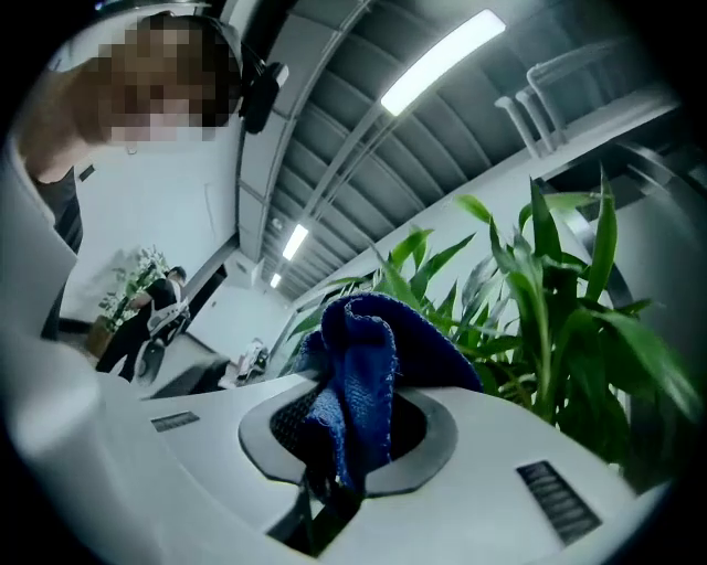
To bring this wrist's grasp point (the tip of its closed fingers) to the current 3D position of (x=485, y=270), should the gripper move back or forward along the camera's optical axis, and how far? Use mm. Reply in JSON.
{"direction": "forward", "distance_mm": 88}

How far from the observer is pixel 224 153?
1.849m

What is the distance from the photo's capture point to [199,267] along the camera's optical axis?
3.304 meters

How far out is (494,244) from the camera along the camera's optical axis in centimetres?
18.5

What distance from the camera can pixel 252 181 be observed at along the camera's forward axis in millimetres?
2139

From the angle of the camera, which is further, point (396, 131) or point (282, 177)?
point (282, 177)

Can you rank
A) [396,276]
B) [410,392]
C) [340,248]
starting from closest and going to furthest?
1. [410,392]
2. [396,276]
3. [340,248]

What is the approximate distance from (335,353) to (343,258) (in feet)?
11.037

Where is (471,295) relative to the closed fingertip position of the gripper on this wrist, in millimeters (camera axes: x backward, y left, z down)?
(-80, -156, -37)

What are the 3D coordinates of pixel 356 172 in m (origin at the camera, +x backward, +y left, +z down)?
(-1.900, -0.039, -1.388)

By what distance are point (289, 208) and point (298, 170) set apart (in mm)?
828

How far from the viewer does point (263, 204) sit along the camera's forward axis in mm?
2486

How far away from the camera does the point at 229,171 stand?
2254 millimetres

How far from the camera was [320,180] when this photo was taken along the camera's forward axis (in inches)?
82.12

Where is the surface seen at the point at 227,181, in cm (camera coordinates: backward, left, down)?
(-239.3, 233.3, -187.0)

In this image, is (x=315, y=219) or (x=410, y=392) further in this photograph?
(x=315, y=219)

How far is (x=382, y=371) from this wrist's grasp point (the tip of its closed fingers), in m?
0.041

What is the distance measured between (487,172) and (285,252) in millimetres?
3600

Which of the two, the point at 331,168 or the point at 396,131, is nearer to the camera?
the point at 396,131

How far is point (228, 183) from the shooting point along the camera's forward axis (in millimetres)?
2471

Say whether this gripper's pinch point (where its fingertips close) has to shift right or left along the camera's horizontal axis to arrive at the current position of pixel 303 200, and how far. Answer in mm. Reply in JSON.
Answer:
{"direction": "left", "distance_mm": 822}

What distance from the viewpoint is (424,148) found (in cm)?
138.4

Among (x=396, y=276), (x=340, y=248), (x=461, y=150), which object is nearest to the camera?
(x=396, y=276)

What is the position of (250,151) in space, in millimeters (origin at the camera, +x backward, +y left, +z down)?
(-1707, 1385, -1762)

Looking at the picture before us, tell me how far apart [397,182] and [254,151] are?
6.261ft

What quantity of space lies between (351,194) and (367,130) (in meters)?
0.868

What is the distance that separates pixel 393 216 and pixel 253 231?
294.5cm
